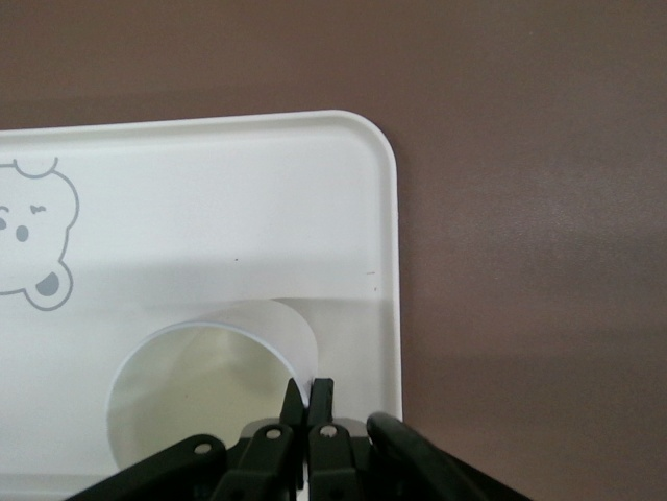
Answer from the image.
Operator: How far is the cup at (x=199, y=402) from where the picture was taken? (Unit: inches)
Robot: 7.4
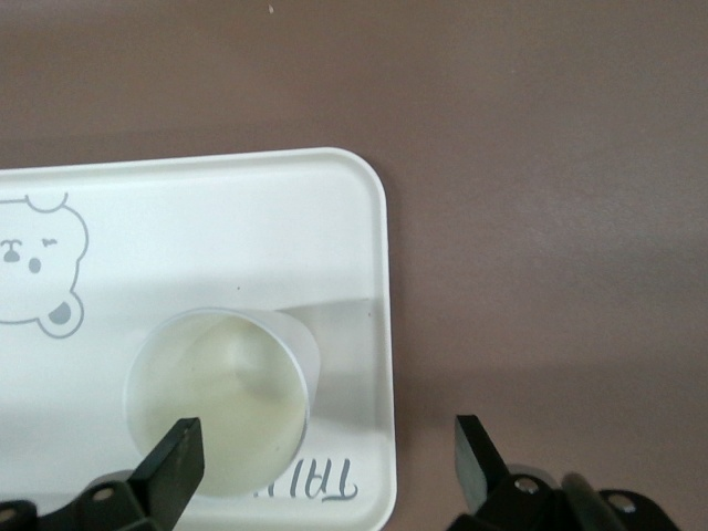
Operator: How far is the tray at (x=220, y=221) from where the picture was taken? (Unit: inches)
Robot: 10.0
